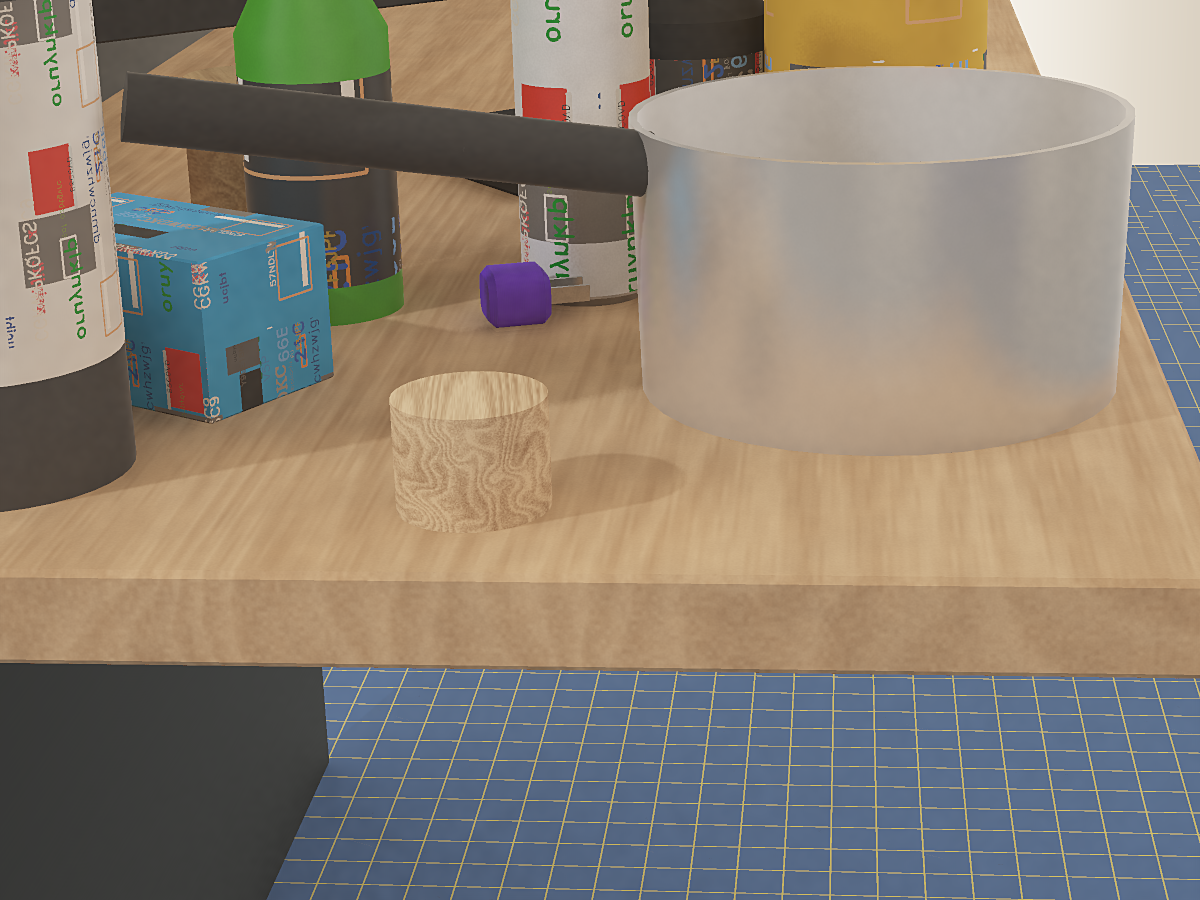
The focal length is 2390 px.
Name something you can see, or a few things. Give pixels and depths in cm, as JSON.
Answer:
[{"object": "plug", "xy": [525, 293], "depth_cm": 90.6}, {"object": "box", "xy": [219, 306], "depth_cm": 80.6}]

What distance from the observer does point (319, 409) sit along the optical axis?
2.708 ft

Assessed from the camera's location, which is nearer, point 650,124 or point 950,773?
point 650,124

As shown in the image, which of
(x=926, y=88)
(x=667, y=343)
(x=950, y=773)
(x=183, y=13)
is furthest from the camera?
(x=950, y=773)

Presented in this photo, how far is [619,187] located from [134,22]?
1.171 ft

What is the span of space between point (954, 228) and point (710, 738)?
6.455 ft

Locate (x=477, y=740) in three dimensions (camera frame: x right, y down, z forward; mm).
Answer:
(-137, 326, 2678)

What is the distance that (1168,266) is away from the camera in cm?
450.4

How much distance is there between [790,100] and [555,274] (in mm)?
118

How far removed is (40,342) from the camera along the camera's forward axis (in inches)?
28.66

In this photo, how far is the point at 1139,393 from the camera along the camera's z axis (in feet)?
2.67

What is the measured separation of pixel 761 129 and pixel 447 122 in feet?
0.53

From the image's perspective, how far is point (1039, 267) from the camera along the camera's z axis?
75.2 cm

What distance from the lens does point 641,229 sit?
0.80m

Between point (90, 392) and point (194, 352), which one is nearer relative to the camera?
point (90, 392)

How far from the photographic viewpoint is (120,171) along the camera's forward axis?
3.950 ft

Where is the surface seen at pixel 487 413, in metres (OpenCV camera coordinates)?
(-0.033, -0.011, 0.702)

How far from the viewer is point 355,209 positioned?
91.3cm
